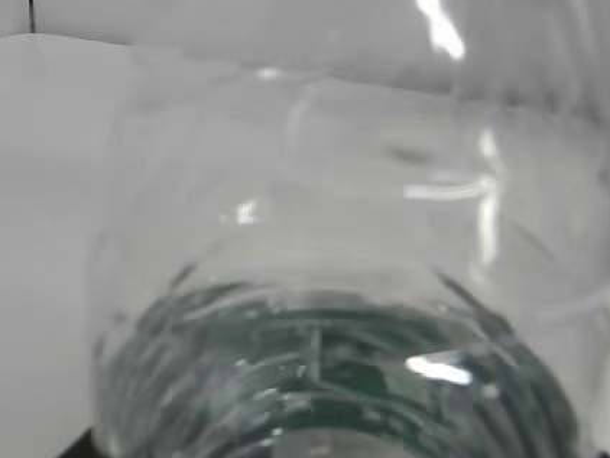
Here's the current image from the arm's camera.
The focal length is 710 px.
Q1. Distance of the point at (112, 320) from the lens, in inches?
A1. Looks like 9.8 inches.

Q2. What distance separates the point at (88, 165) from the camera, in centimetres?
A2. 37.4 centimetres.

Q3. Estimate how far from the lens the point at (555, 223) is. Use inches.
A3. Looks like 14.2 inches.

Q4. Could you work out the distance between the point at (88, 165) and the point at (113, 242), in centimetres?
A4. Just about 8.8 centimetres.

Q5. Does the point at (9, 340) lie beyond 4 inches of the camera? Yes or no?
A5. yes

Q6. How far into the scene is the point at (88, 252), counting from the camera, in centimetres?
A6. Approximately 29.2 centimetres.

